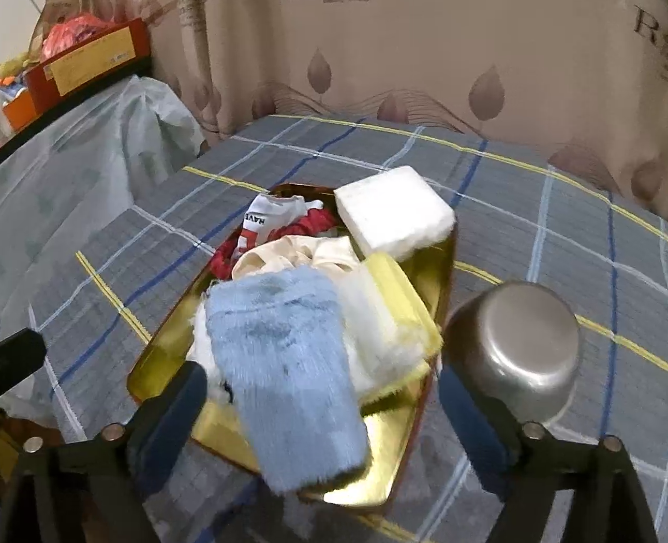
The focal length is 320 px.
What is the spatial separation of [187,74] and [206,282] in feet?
2.31

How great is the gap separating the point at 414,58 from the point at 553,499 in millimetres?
516

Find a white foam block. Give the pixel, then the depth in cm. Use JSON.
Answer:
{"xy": [392, 221], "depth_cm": 22.1}

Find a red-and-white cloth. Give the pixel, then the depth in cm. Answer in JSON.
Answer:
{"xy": [273, 226], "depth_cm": 23.4}

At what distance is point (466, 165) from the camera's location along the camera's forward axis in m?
0.39

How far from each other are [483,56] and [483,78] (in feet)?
0.11

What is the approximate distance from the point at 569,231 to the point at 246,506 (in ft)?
1.34

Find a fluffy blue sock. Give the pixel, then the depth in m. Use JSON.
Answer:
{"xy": [288, 371], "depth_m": 0.141}

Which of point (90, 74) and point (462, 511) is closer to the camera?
point (462, 511)

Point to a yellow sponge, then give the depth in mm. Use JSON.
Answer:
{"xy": [402, 298], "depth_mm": 165}

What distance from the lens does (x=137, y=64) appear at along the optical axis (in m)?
0.61

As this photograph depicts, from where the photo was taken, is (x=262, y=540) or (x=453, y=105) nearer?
(x=262, y=540)

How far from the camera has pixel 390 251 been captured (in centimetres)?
21.3

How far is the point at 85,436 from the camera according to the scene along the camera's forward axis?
0.573 ft

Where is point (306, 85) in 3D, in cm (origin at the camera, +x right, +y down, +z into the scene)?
(-4.9, -35.1, 52.7)

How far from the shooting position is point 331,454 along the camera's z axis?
0.409 ft

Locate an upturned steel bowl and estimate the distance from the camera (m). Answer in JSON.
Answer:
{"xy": [514, 345], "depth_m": 0.177}

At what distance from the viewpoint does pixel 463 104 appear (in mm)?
405

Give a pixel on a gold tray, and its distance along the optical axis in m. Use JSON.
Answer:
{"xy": [154, 371], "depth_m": 0.192}

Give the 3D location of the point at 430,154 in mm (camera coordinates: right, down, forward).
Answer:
(135, -162, 408)

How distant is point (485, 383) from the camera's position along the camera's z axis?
0.18 metres

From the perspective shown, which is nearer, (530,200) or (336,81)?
(530,200)

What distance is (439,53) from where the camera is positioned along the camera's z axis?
367mm
